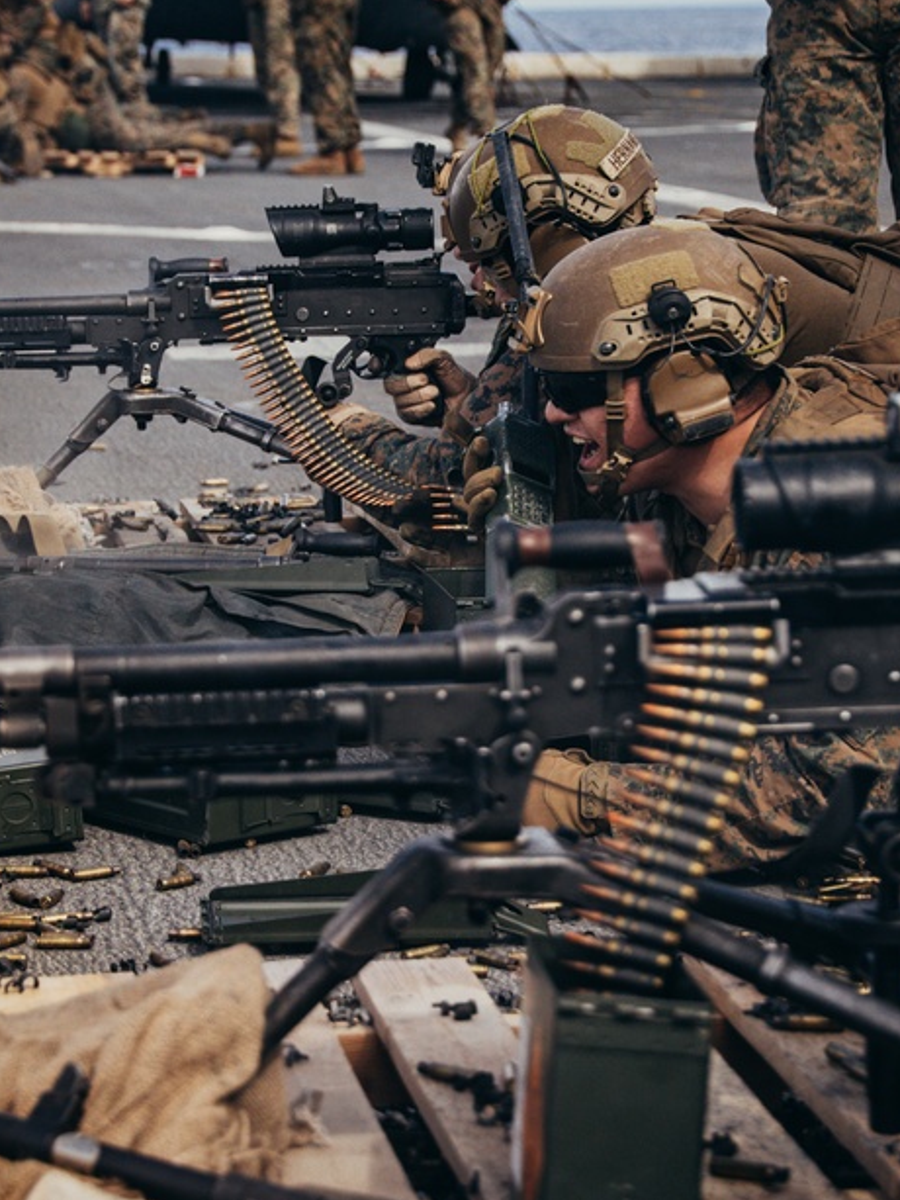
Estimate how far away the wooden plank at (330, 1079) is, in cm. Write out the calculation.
Opposite edges: (279, 960), (396, 1199)
Real size ≈ 43.4 cm
Size in pixels = √((396 − 279)² + (1199 − 960)²) = 266 px
Focal length ≈ 2140 px
Depth = focal length × real size / size in pixels = 2140 × 43.4 / 266 = 349.2 cm
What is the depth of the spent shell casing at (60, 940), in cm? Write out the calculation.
Opposite edges: (33, 940), (94, 941)
Real size ≈ 12.2 cm
Size in pixels = √((94 − 33)² + (941 − 940)²) = 61 px
Depth = focal length × real size / size in pixels = 2140 × 12.2 / 61 = 428.0 cm
